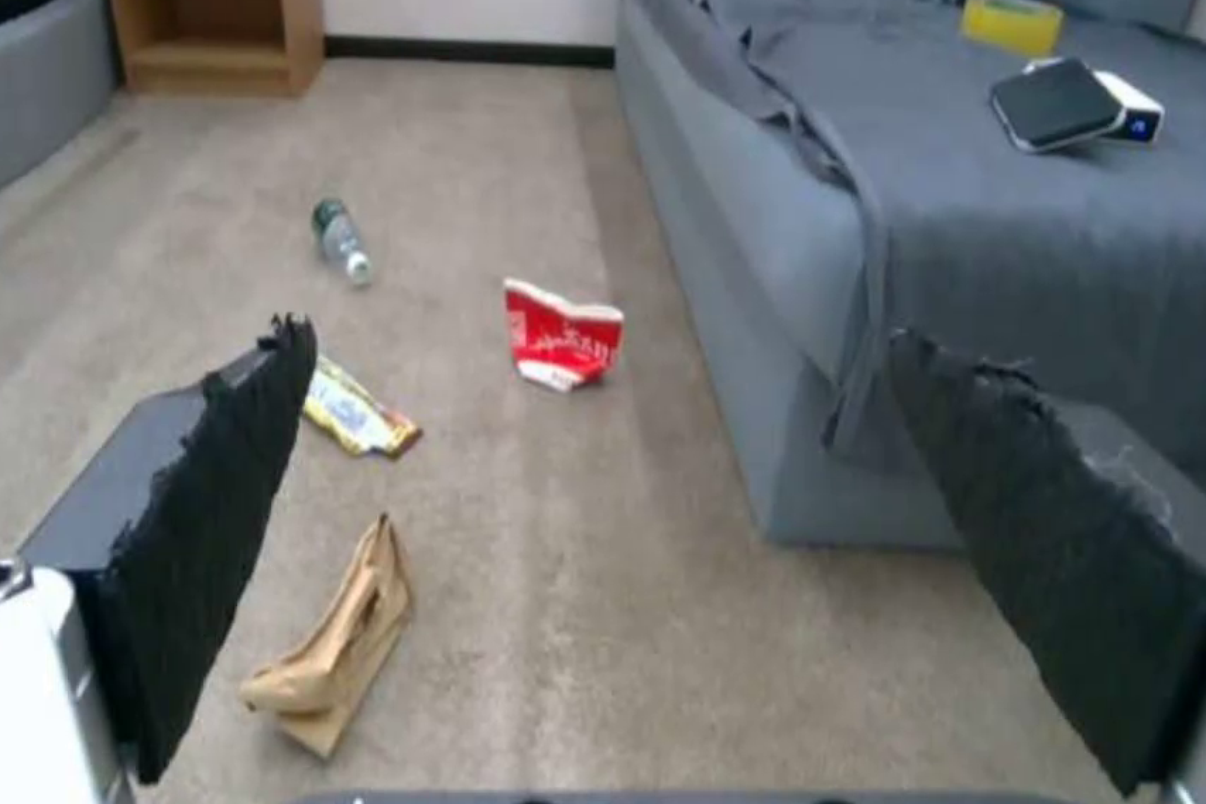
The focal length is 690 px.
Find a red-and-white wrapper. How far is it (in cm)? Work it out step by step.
Location: (564, 341)
Edges: (510, 327), (616, 357)
Size in the image = √((616 - 510)² + (357 - 327)²) = 110 px
Actual size ≈ 14.6 cm
Distance = focal length × actual size / size in the image = 690 × 14.6 / 110 = 91.6 cm
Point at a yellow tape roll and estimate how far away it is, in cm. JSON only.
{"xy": [1024, 26], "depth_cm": 90.0}
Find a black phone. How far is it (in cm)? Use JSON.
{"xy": [1052, 108], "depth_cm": 65.5}
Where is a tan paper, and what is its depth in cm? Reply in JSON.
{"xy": [314, 687], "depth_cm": 51.3}
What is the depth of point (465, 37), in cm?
194.2
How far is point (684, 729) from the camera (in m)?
0.570
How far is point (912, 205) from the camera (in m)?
0.521
